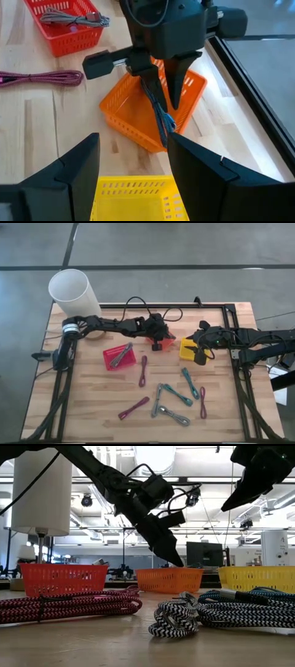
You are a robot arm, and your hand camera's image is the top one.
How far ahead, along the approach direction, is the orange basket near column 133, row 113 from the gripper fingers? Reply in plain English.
The approach-axis offset between the TCP and the orange basket near column 133, row 113 is 21.5 centimetres.

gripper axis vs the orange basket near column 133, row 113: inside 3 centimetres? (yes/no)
No

